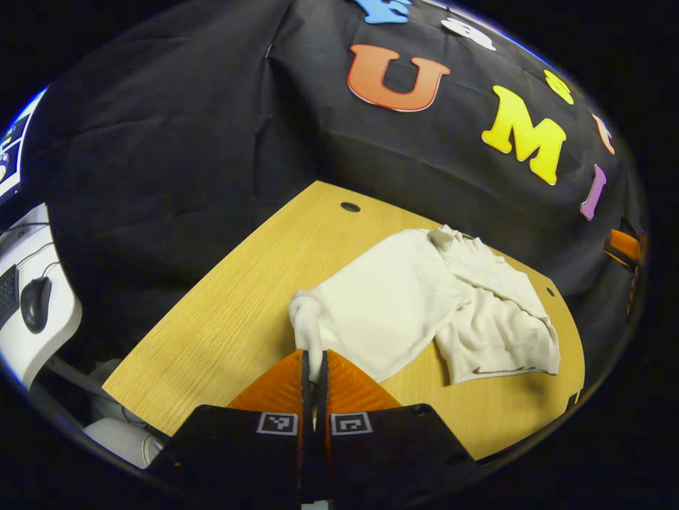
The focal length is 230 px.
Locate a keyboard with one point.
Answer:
[1, 297]

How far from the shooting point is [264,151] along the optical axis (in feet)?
2.077

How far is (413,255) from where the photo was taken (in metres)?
0.387

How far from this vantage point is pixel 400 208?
0.669 metres

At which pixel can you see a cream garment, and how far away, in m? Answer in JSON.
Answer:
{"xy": [404, 297], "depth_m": 0.303}

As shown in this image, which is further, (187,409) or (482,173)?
(482,173)

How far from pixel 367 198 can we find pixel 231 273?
498 mm

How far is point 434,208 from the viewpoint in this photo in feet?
2.173

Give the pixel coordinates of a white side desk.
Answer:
(61, 307)

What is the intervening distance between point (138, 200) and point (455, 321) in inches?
30.34

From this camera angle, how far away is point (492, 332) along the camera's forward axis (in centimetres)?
28.2

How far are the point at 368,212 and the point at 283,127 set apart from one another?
41.1cm

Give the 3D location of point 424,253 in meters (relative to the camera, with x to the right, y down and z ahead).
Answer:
(0.156, -0.003, 0.397)

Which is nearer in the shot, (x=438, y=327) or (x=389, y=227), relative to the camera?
(x=438, y=327)

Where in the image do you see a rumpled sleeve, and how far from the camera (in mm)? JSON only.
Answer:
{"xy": [497, 333], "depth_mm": 282}

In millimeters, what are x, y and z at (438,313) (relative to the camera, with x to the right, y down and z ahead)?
(139, 90, 283)

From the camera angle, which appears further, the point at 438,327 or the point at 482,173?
the point at 482,173

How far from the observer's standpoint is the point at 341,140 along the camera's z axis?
60.0 cm

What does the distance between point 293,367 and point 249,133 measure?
2.315 feet

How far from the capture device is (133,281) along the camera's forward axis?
1.756 feet

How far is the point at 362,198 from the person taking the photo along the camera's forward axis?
64.8cm
